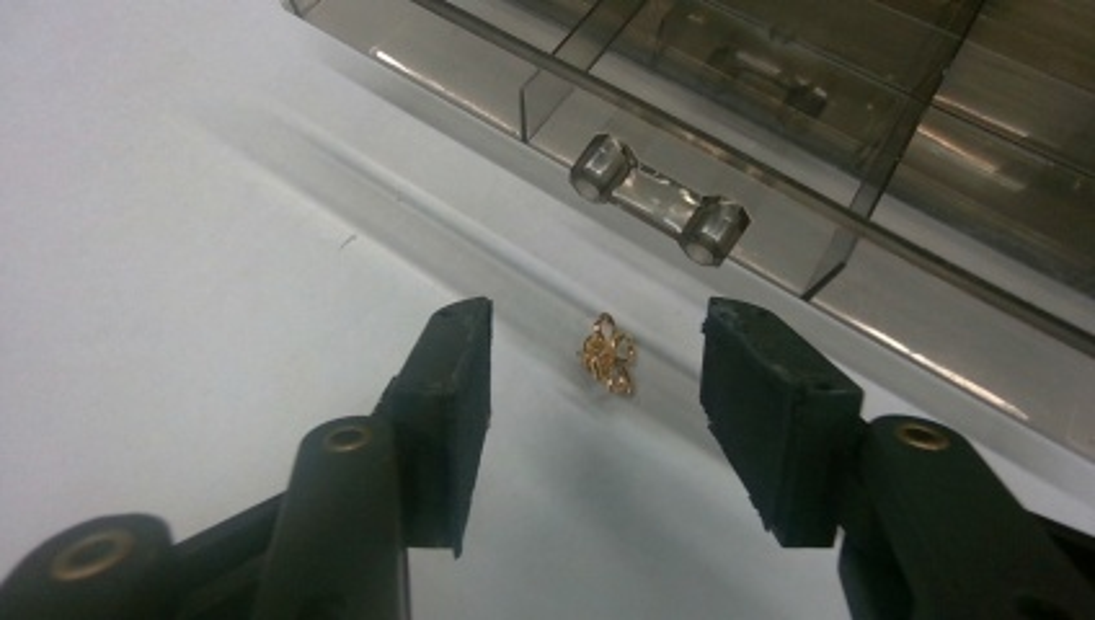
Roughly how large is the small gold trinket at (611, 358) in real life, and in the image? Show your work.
Physical size ≈ 1.6 cm
Edges: (590, 335), (633, 383)
Size in the image = sqrt((633 - 590)^2 + (383 - 335)^2) = 64 px
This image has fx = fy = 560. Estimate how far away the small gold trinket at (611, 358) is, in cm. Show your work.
Distance from the camera = focal length * physical size / size in the image = 560 * 1.6 / 64 = 14.0 cm
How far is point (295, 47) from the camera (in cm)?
18.6
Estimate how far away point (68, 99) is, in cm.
17.2
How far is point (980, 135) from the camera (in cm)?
17.7
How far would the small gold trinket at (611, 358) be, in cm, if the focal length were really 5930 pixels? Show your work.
Distance from the camera = focal length * physical size / size in the image = 5930 * 1.6 / 64 = 148.2 cm
